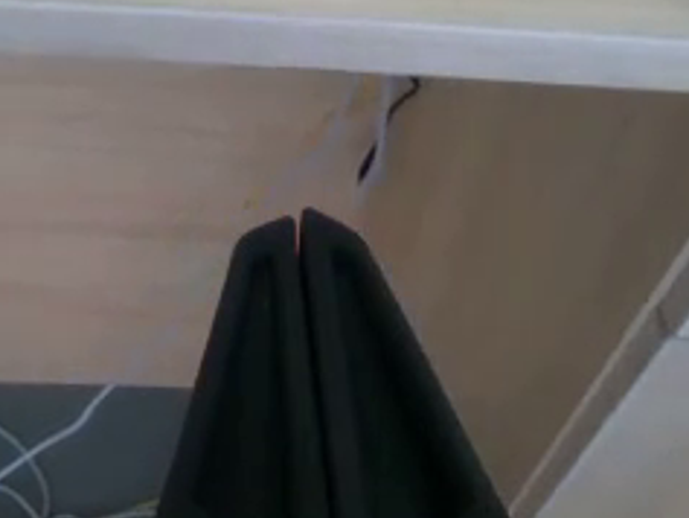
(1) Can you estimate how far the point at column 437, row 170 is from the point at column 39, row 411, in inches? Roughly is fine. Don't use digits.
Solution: Twenty-eight inches
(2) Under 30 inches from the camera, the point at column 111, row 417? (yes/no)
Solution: No
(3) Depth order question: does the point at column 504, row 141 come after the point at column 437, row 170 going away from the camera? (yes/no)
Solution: No
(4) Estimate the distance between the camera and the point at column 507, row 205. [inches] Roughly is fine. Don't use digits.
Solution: Twenty-four inches
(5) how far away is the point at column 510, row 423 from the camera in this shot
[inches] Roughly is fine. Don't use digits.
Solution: Twenty-three inches
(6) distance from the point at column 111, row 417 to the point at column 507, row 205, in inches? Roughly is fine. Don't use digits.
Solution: Thirty inches
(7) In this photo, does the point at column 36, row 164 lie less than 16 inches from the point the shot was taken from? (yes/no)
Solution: No
